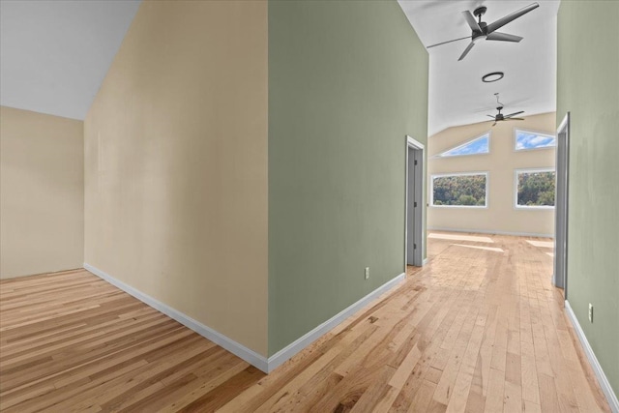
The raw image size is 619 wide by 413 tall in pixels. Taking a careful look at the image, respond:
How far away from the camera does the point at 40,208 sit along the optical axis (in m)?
4.48

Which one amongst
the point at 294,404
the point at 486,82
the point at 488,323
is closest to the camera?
the point at 294,404

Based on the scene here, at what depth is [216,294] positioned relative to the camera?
234 cm

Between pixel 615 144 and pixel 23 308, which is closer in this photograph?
pixel 615 144

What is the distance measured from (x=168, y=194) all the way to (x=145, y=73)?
4.99ft

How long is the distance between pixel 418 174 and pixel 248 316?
3.83 metres

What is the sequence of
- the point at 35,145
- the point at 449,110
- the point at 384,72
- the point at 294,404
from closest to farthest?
the point at 294,404
the point at 384,72
the point at 35,145
the point at 449,110

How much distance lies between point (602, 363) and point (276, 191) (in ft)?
7.86

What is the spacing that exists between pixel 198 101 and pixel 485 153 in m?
9.41

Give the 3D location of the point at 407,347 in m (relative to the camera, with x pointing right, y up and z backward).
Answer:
(0.79, -1.13, -2.24)

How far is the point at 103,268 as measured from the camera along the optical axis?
4242 mm

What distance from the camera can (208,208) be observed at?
2.38 m

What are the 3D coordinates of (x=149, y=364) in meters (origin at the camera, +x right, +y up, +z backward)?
(-1.18, -1.16, -2.06)

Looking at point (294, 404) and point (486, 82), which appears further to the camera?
point (486, 82)

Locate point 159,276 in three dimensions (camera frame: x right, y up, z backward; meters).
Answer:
(-1.63, -0.75, -3.02)

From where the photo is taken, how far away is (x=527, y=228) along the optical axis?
27.7 ft

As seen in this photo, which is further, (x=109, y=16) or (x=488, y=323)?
(x=109, y=16)

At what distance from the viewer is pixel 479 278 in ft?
13.7

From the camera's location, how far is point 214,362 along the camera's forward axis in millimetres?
2066

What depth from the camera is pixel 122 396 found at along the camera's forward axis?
1726 millimetres

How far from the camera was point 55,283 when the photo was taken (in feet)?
13.3

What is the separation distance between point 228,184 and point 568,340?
309 centimetres

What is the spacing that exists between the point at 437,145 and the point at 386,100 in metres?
7.53
